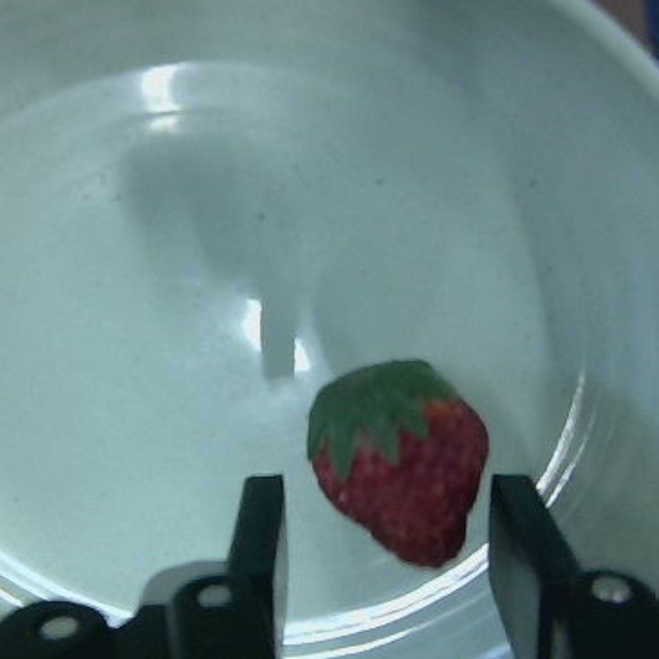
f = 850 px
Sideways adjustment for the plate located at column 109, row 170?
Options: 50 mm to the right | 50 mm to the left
50 mm to the left
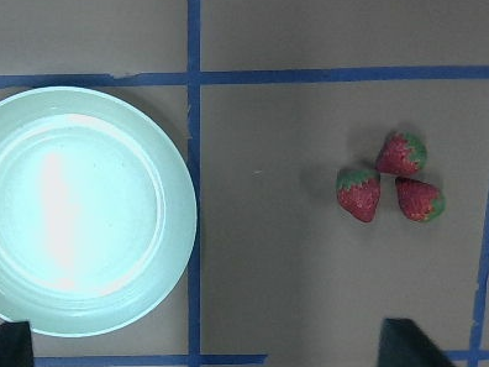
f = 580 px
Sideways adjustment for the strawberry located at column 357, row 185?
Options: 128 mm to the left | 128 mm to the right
128 mm to the right
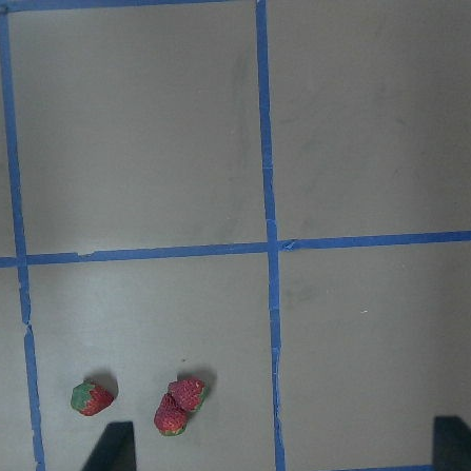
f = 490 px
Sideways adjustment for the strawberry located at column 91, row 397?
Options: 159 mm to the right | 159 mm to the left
159 mm to the left
